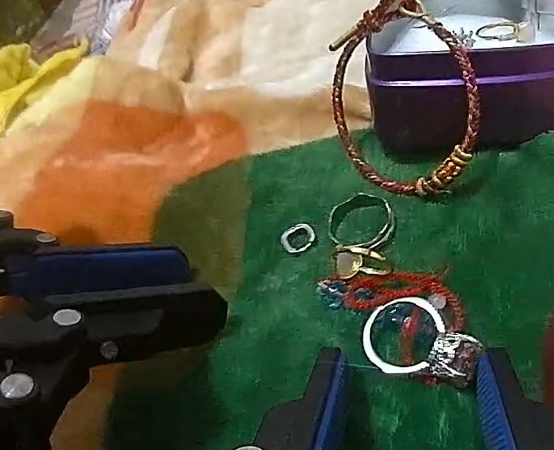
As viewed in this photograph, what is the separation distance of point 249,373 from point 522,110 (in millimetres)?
116

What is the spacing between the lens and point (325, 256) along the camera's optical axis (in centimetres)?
15.4

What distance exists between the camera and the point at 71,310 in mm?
115

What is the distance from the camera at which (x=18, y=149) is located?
0.697 ft

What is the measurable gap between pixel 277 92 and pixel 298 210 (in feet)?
0.230

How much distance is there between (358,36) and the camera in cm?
16.0

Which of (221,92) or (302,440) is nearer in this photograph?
(302,440)

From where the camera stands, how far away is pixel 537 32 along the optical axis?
0.573 ft

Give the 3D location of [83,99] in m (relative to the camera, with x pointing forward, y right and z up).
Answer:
(0.243, -0.104, 0.064)

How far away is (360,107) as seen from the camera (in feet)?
0.638

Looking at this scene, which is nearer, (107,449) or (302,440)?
(302,440)

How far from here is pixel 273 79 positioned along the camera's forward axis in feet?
0.782

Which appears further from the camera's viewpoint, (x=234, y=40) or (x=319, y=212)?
(x=234, y=40)

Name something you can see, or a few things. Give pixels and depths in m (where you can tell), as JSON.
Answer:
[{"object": "small gold ring", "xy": [498, 31]}, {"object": "chunky stone", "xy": [417, 345], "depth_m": 0.121}]

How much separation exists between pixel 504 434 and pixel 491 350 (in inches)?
1.15

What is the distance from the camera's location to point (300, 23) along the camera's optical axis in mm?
272

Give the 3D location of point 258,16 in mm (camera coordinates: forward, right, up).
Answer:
(289, -16, 126)

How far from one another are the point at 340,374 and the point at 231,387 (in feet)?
0.130
